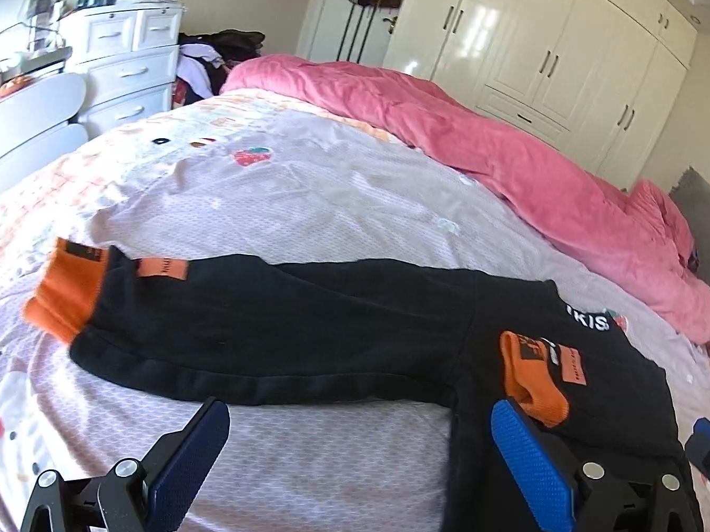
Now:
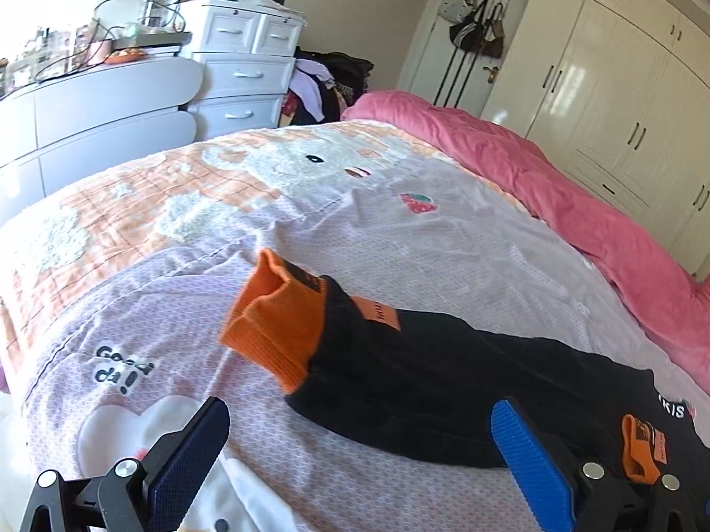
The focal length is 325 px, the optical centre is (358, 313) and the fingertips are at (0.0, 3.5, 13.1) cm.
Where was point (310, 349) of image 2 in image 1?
[84, 311]
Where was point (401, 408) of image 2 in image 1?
[159, 351]
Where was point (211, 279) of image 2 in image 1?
[41, 274]
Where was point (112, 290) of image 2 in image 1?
out of view
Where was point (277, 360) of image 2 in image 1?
[56, 325]
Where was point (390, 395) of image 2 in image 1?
[151, 340]
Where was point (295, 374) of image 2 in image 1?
[68, 334]
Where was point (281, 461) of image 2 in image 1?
[72, 410]
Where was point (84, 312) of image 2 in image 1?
out of view
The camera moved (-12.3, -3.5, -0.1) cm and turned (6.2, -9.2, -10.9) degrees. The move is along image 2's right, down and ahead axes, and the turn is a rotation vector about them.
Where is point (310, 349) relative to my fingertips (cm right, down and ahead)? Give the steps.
In image 1: (84, 311)
Lens distortion: too large to triangulate
Estimated depth: about 18.7 cm
Right of the camera = (x - centre x) * depth / focal length = (310 - 358) * 18.7 / 325 = -2.8 cm
Down from the camera = (y - centre y) * depth / focal length = (349 - 313) * 18.7 / 325 = 2.1 cm
Offset = (right, down, depth) - fingertips = (-2.8, 2.1, 18.7) - (0.0, 3.5, 13.1) = (-2.8, -1.4, 5.6) cm
Is that point where the fingertips would close? no
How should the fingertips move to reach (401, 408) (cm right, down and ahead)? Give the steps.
In image 1: (159, 351)
Lens distortion: too large to triangulate
Estimated depth: about 18.8 cm
Right of the camera: about 2.6 cm
Down from the camera: about 5.7 cm
Offset = (right, down, depth) - fingertips = (2.6, 5.7, 18.8) - (0.0, 3.5, 13.1) = (2.6, 2.2, 5.7) cm
Is that point where the fingertips would close? no
